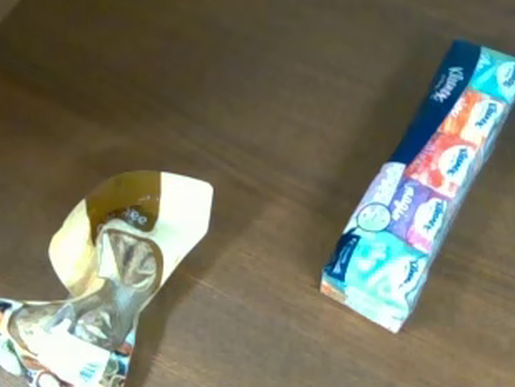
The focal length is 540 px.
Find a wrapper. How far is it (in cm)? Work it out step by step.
Position in the image: (59, 342)
Edge pixels: (18, 376), (187, 178)
Apparent span = sqrt((187 - 18)^2 + (376 - 178)^2) = 260 px
Physical span: about 20.0 cm
Depth = focal length * physical span / apparent span = 540 * 20.0 / 260 = 41.5 cm
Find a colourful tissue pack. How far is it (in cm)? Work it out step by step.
Position in the image: (374, 277)
Edge pixels: (391, 159), (463, 198)
Apparent span = sqrt((463 - 391)^2 + (198 - 159)^2) = 82 px
Physical span: about 6.5 cm
Depth = focal length * physical span / apparent span = 540 * 6.5 / 82 = 42.8 cm
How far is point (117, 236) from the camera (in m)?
0.43
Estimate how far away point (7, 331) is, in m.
0.41
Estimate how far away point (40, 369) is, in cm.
41.0
